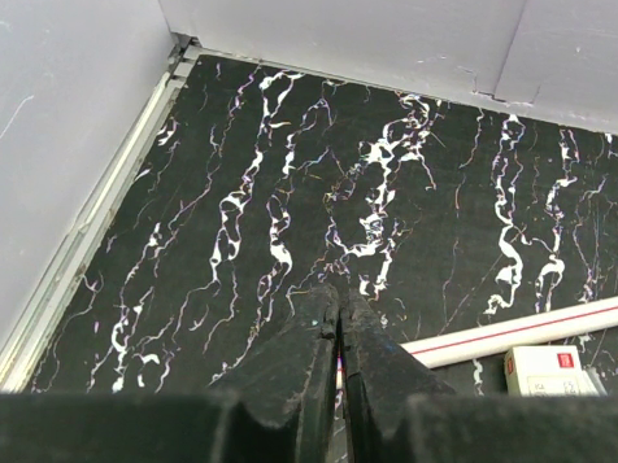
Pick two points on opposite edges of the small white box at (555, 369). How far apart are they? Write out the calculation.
True span: about 6.3 cm
Endpoints: (505, 371), (586, 369)
Span in pixels = sqrt((586 - 505)^2 + (371 - 369)^2) = 81 px
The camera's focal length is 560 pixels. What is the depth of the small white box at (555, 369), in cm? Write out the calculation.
Distance from the camera = focal length * true span / span in pixels = 560 * 6.3 / 81 = 43.6 cm
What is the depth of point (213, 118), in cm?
62.3
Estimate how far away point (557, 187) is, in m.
0.58
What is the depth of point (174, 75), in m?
0.67
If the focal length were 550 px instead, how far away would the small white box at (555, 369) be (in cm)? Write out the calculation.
Distance from the camera = focal length * true span / span in pixels = 550 * 6.3 / 81 = 42.8 cm
